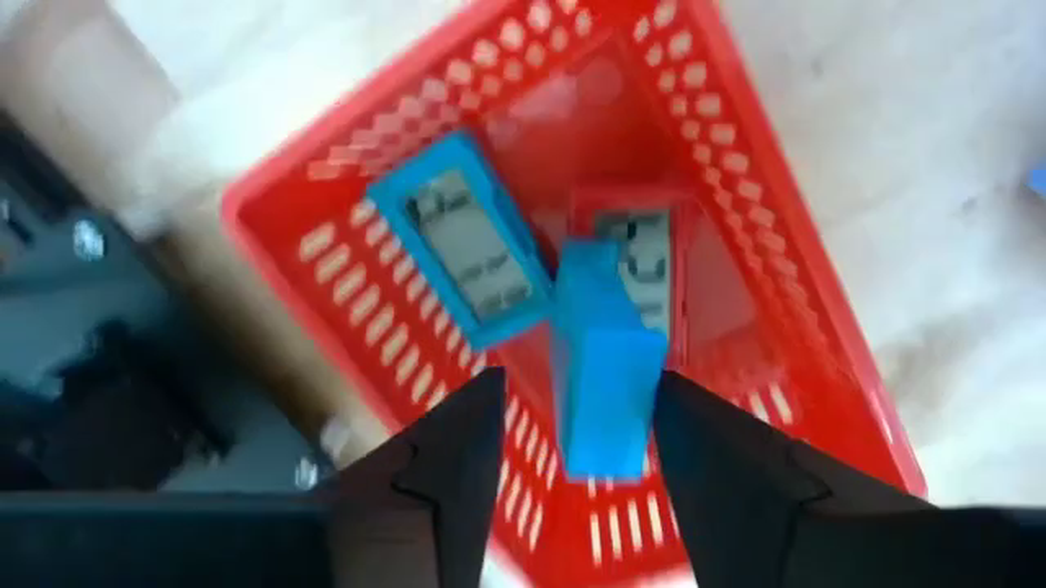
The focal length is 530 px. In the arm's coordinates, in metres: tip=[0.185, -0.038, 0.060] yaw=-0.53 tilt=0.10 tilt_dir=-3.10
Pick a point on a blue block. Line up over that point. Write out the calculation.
Blue block: at (608, 351)
Going straight down, the gripper lands at: (576, 391)
Gap right in the image ≈ 0.005 m
Gap up in the image ≈ 0.015 m
Image right, in the arm's axes = (cos(yaw), sin(yaw)) = (cos(-0.53), sin(-0.53)) = (0.863, -0.506)
Image up, in the arm's axes = (-sin(yaw), cos(yaw)) = (0.506, 0.863)
Move = gap right * image right + gap up * image up = 0.005 * (0.863, -0.506) + 0.015 * (0.506, 0.863) = (0.012, 0.010) m
New position = tip + move = (0.185, -0.038) + (0.012, 0.010) = (0.197, -0.028) m
Length of the move = sqrt(0.012^2 + 0.010^2) = 0.016 m
Lined up before the move (within 0.02 m)? 0.016 < 0.02, so yes
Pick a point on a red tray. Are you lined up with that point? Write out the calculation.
Red tray: at (597, 89)
Going straight down, the gripper lands at: (576, 391)
Gap right in the image ≈ 0.004 m
Gap up in the image ≈ 0.057 m
Image right, in the arm's axes = (cos(yaw), sin(yaw)) = (cos(-0.53), sin(-0.53)) = (0.863, -0.506)
Image up, in the arm's axes = (-sin(yaw), cos(yaw)) = (0.506, 0.863)
Move = gap right * image right + gap up * image up = 0.004 * (0.863, -0.506) + 0.057 * (0.506, 0.863) = (0.032, 0.047) m
New position = tip + move = (0.185, -0.038) + (0.032, 0.047) = (0.217, 0.009) m
Length of the move = sqrt(0.032^2 + 0.047^2) = 0.057 m
Lined up (within 0.02 m)? 0.057 >= 0.02, so no
